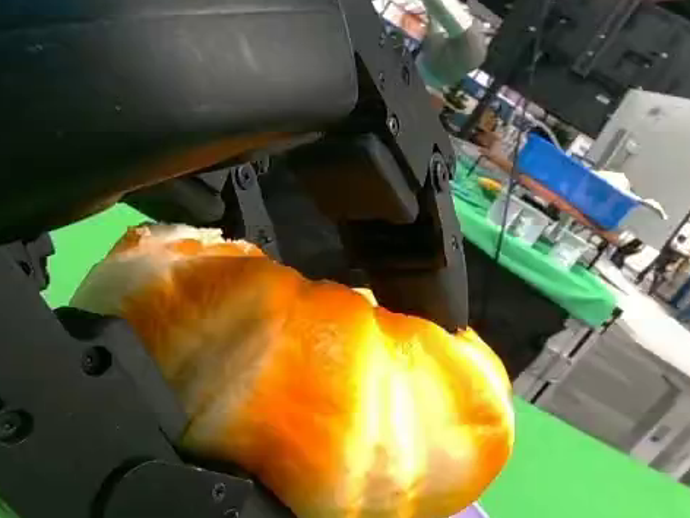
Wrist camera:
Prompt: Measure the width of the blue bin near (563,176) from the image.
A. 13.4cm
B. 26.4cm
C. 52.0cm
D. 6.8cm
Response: D

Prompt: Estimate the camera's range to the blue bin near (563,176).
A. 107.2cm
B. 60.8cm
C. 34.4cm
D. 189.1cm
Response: A

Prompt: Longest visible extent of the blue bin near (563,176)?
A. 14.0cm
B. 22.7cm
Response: B

